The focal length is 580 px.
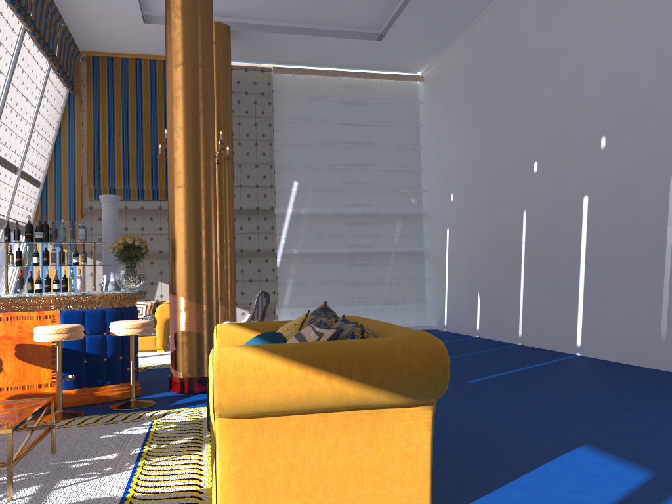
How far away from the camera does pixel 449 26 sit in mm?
10966

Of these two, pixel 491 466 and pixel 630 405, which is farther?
pixel 630 405

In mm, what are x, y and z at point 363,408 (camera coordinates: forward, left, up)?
(2469, -63, -638)

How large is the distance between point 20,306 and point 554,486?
4668mm

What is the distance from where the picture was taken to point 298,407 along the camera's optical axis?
2335 millimetres

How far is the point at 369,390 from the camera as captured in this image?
93.0 inches

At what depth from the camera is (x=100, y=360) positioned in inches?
220

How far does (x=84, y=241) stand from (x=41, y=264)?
0.53 meters

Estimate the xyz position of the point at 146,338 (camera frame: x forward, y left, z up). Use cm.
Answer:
(973, 339, -134)

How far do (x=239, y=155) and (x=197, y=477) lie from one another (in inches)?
387

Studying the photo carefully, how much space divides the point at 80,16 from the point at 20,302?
6942 millimetres

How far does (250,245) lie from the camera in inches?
486

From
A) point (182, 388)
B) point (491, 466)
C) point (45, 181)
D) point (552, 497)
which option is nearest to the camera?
point (552, 497)

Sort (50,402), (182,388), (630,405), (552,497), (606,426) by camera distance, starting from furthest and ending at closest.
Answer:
1. (182,388)
2. (630,405)
3. (606,426)
4. (50,402)
5. (552,497)

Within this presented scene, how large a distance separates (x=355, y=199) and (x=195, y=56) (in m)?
7.03

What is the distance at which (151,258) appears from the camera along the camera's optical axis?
11.9 meters

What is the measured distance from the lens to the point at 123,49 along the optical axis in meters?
11.6

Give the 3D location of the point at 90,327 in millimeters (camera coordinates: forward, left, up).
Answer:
(5529, 2447, -661)

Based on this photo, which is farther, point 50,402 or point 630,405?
point 630,405

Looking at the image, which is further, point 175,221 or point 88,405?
point 175,221

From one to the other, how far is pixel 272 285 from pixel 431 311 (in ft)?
11.8

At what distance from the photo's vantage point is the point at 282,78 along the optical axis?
493 inches

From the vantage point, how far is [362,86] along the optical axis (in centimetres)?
1296
